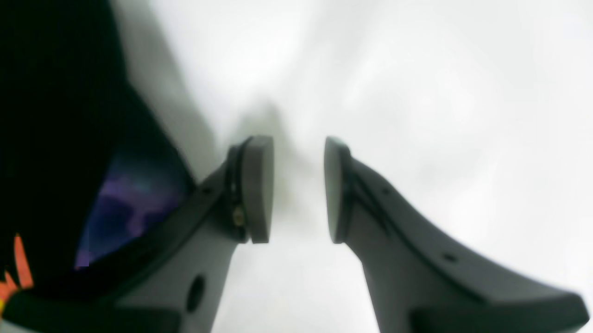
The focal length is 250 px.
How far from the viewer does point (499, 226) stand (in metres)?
0.17

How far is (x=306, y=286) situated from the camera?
0.16 m

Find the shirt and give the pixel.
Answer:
(55,115)

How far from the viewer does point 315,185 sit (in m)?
0.16

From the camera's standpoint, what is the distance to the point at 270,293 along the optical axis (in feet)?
0.52

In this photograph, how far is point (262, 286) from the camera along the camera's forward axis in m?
0.16

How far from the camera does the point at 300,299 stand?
0.526 feet

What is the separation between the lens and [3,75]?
4.74 inches
